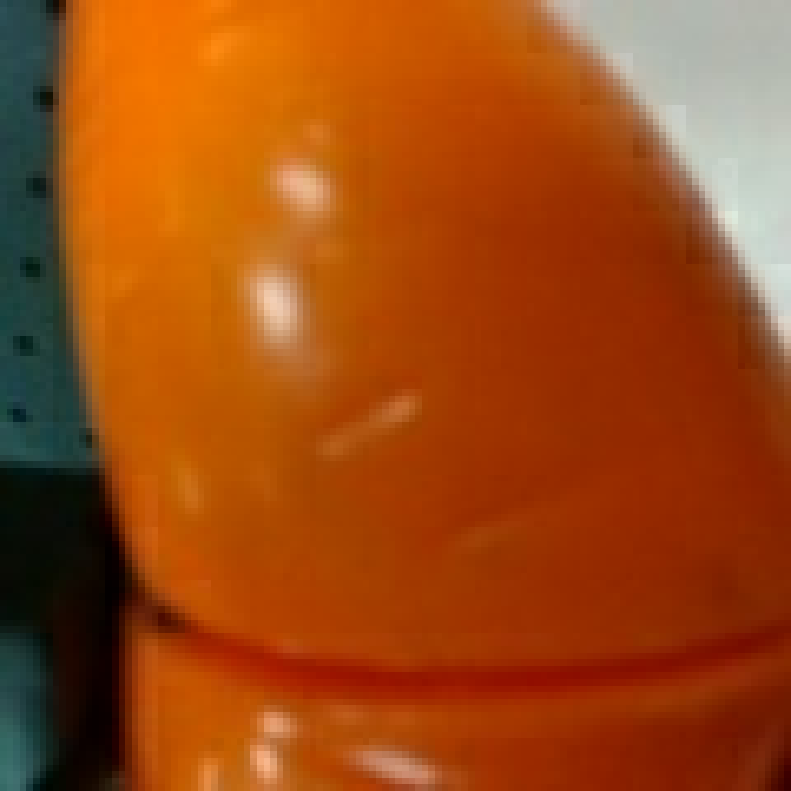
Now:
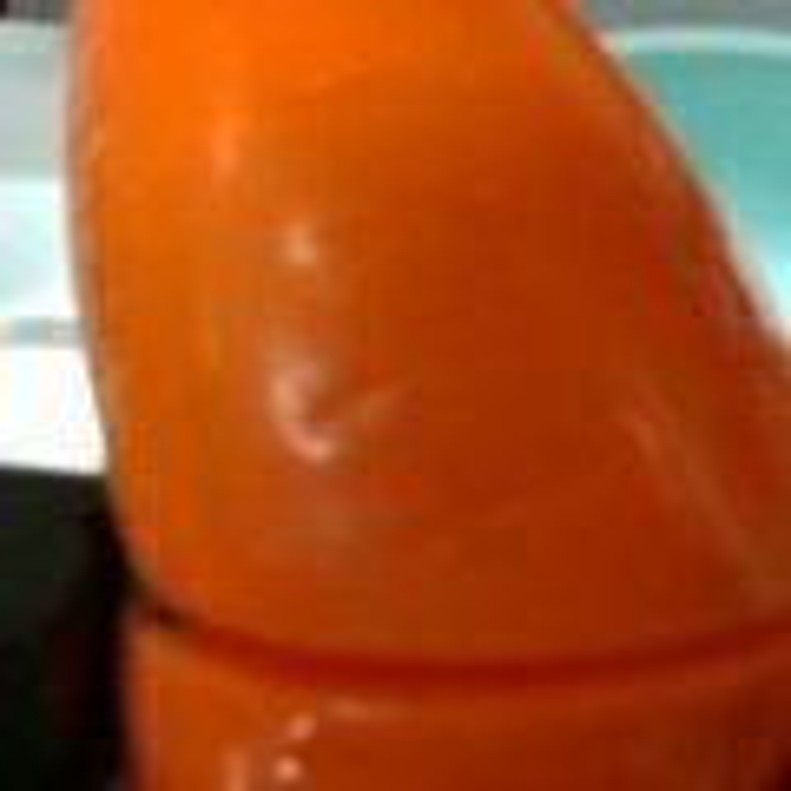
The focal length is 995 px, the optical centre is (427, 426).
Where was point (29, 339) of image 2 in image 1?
out of view
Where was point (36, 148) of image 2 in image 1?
out of view
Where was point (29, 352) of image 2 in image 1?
out of view
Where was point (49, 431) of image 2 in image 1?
out of view
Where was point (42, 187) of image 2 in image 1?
out of view
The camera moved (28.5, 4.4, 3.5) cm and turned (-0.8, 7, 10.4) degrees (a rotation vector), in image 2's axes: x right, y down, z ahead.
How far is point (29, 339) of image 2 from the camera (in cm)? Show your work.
In image 1: out of view, so can't triangulate
Depth by eye ≈ 16.5 cm
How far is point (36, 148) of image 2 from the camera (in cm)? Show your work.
In image 1: out of view, so can't triangulate
Depth by eye ≈ 15.5 cm
